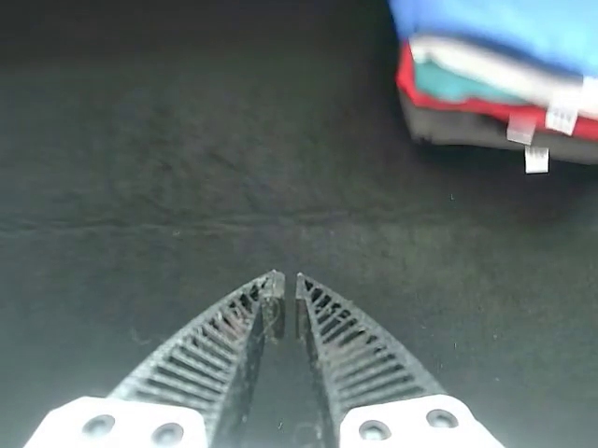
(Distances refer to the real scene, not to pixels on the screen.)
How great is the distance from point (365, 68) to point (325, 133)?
0.059m

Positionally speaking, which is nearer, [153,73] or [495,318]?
[495,318]

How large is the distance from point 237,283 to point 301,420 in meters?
0.096

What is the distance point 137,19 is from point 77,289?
0.225 meters

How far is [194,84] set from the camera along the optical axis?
1.101ft

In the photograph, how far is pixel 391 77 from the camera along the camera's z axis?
1.030ft

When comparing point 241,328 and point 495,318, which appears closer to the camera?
point 241,328

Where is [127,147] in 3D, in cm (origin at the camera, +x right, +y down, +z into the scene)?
(-12.9, -5.3, 33.0)

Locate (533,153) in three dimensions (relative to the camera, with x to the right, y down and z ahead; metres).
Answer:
(0.160, -0.042, 0.285)

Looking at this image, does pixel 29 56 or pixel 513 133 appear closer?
pixel 513 133

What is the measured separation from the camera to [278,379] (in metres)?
0.275

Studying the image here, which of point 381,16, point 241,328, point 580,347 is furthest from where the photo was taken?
point 381,16

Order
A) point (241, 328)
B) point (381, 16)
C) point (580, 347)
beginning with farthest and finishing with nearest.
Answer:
1. point (381, 16)
2. point (580, 347)
3. point (241, 328)

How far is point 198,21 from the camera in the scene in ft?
1.144

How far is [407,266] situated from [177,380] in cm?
21.5

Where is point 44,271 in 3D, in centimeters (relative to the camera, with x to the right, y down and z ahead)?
(-18.4, 4.0, 31.4)

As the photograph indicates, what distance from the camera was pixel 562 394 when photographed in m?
0.252

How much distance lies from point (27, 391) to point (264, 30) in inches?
12.48

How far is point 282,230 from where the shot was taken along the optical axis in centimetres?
29.7

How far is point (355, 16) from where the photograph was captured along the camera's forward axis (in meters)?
0.331

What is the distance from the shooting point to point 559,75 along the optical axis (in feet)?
0.753

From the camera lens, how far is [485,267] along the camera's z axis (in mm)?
273

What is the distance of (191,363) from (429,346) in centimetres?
21.0
